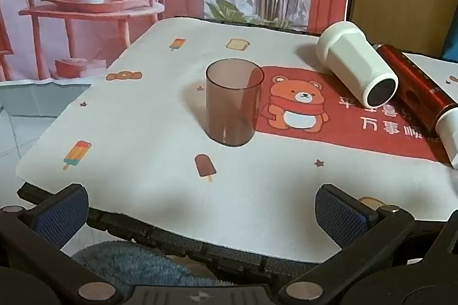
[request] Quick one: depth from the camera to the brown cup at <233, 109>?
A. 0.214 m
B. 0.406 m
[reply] B. 0.406 m
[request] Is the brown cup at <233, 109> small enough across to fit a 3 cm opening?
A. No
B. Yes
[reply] A. No
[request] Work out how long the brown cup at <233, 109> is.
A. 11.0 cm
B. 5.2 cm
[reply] A. 11.0 cm
